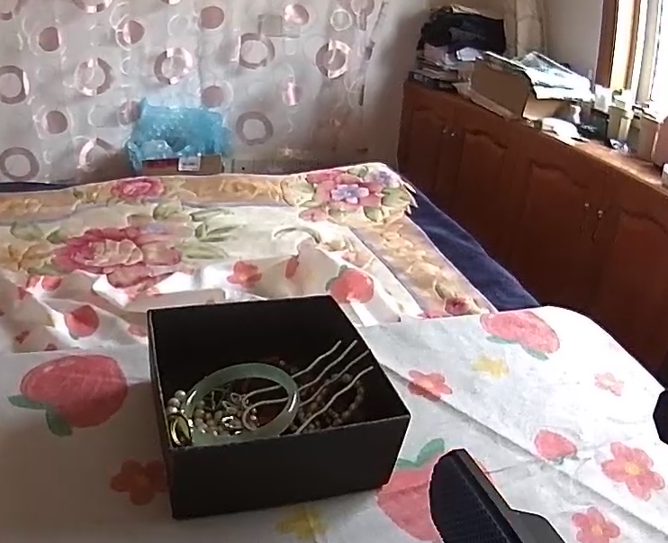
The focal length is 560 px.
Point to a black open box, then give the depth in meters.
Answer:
(284, 466), 0.267 meters

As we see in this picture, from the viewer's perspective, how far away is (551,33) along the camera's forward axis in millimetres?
1997

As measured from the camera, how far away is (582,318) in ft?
1.734

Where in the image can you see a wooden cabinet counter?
[617,196]

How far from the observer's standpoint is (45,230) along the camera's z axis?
1151mm

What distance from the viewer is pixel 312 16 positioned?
2.023 m

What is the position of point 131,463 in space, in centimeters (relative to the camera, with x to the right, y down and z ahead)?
(-11.5, 11.2, 29.3)

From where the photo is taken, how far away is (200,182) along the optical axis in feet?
4.689

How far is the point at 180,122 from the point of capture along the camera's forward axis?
2003 mm

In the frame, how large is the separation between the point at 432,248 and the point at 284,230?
0.348m

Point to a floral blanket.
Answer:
[139, 250]

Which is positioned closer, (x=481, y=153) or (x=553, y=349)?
(x=553, y=349)

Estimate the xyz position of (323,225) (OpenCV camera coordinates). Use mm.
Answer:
(-24, -110, 1338)

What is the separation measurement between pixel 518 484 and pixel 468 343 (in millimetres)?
153

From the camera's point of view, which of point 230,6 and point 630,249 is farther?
point 230,6

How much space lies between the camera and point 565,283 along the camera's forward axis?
5.322ft

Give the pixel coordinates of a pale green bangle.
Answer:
(243, 403)

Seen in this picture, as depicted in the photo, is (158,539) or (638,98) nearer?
(158,539)

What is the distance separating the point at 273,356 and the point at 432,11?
224.5cm

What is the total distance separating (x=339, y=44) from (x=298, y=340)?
77.82 inches

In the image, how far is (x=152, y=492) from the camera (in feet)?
0.911
